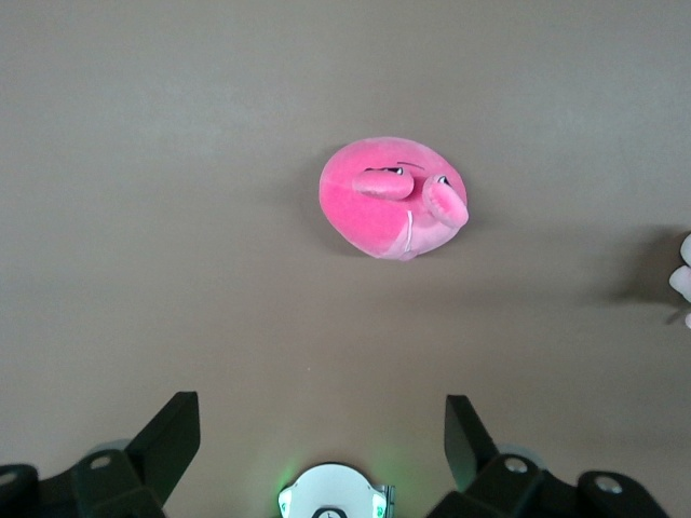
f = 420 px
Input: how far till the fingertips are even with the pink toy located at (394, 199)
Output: 266 mm or so.
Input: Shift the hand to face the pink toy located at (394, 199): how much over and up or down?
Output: I'd say 56 mm right and 104 mm up.
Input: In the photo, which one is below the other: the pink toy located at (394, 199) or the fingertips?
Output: The fingertips appear below the pink toy located at (394, 199) in the photo.
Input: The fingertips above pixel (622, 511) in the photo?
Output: Yes.
